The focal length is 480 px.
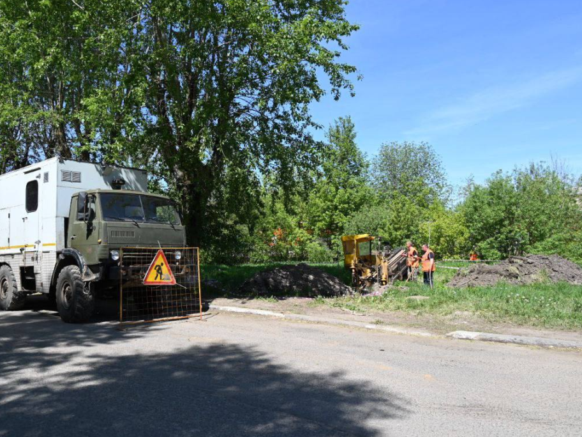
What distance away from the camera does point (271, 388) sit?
5394 mm

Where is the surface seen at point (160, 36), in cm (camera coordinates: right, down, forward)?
(-366, -510, 1324)

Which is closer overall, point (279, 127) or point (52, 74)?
point (279, 127)

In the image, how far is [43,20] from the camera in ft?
50.4

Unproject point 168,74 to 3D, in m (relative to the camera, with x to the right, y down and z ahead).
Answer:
(-3.22, -3.79, 12.45)

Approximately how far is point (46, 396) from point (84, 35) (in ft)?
43.5

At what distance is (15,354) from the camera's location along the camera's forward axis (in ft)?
23.2

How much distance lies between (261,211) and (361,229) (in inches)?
1048

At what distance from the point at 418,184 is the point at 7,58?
161 feet

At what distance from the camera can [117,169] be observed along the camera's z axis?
11.6 m

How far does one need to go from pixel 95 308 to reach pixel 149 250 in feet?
11.8

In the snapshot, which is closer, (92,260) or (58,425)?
(58,425)

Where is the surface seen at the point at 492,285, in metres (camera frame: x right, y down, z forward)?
(6.31, 2.10, 15.15)

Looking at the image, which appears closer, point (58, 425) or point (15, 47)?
point (58, 425)

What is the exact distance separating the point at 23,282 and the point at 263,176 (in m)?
6.92

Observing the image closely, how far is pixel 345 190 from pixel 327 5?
104ft

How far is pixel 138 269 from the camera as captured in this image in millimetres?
10043

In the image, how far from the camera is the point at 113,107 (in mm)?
11666

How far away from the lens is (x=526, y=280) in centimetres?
1602

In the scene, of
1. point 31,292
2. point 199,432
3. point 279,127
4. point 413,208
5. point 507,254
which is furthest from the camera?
point 413,208

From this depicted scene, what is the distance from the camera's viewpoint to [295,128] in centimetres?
1443

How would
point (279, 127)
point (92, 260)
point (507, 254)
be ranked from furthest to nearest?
point (507, 254) → point (279, 127) → point (92, 260)

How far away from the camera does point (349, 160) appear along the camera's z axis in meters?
49.2
